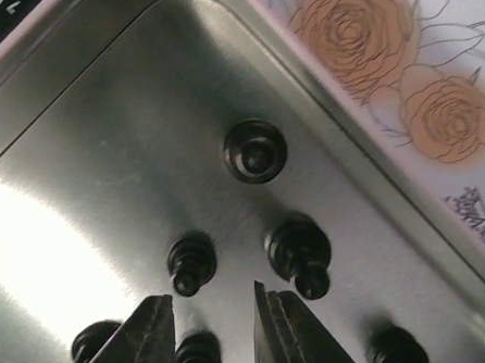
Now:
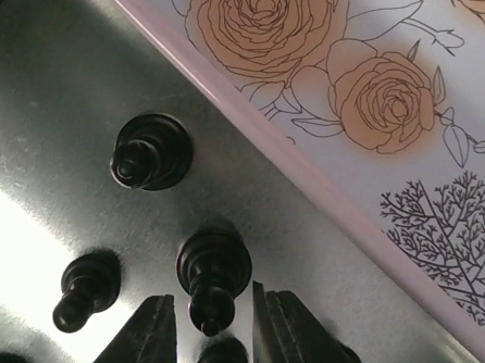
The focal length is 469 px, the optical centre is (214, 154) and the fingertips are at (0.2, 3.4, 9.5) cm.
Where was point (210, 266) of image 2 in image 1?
[300, 248]
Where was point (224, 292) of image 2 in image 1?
[321, 266]
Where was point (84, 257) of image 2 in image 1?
[186, 239]
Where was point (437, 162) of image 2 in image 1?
out of view
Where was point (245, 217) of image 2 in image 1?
[327, 210]
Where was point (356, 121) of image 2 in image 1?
[422, 134]
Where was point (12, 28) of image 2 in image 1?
[140, 42]
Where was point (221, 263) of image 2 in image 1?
[309, 245]
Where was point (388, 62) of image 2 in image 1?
[452, 85]
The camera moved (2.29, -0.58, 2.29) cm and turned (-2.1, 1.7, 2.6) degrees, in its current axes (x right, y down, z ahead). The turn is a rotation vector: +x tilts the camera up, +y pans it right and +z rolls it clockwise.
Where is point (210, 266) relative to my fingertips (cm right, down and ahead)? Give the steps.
Match in image 1: (300, 248)
Lens distortion: small
Corrected for the turn = (300, 248) rotated by (2.1, -1.7, -2.6) degrees = (289, 226)
Parallax in x = 289 - 210 = 79 px
Pixels from centre = 289 - 214 = 75 px
Depth = (focal length * move right - pixels from centre * move ahead) / parallax = (469 * 2.29 - 75 * 2.29) / 79 = (1074.01 - 171.75) / 79 = 902.26 / 79 = 11.4 cm
Right of the camera = (x - centre x) * depth / focal length = (210 - 214) * 11.4 / 469 = -0.1 cm
Down from the camera = (y - centre y) * depth / focal length = (266 - 154) * 11.4 / 469 = 2.7 cm
From the fingertips = (right, down, depth) - fingertips = (-0.1, 2.7, 11.4) - (0.2, 3.4, 9.5) = (-0.3, -0.7, 1.9) cm
Would closing now pinch that exact spot? no
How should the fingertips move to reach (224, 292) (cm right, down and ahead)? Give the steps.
Match in image 1: (321, 266)
Lens distortion: small
Corrected for the turn = (321, 266) rotated by (2.1, -1.7, -2.6) degrees = (310, 243)
Parallax in x = 310 - 224 = 86 px
Pixels from centre = 310 - 214 = 96 px
Depth = (focal length * move right - pixels from centre * move ahead) / parallax = (469 * 2.29 - 96 * 2.29) / 86 = (1074.01 - 219.84) / 86 = 854.17 / 86 = 9.9 cm
Right of the camera = (x - centre x) * depth / focal length = (224 - 214) * 9.9 / 469 = 0.2 cm
Down from the camera = (y - centre y) * depth / focal length = (292 - 154) * 9.9 / 469 = 2.9 cm
From the fingertips = (right, down, depth) - fingertips = (0.2, 2.9, 9.9) - (0.2, 3.4, 9.5) = (0.0, -0.5, 0.4) cm
Would closing now pinch that exact spot? maybe
